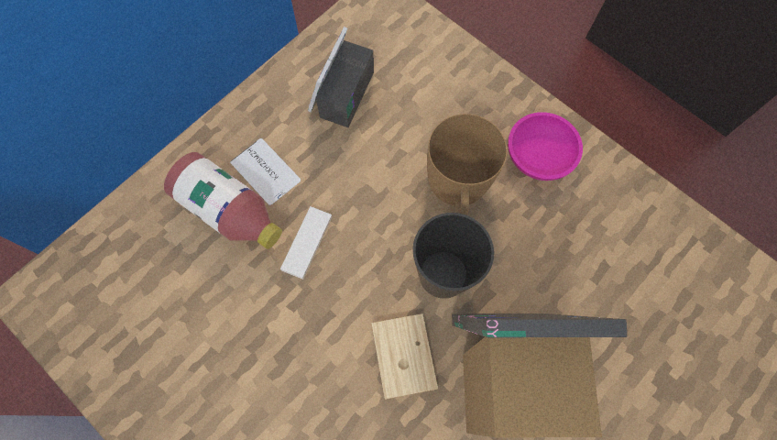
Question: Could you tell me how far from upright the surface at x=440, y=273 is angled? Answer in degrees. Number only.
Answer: 90

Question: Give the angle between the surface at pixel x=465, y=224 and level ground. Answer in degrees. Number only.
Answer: 82

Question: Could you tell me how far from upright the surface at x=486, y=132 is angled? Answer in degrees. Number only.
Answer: 2

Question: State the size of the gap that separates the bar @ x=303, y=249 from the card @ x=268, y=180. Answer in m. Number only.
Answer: 0.039

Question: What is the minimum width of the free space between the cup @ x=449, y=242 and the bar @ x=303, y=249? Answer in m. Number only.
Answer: 0.127

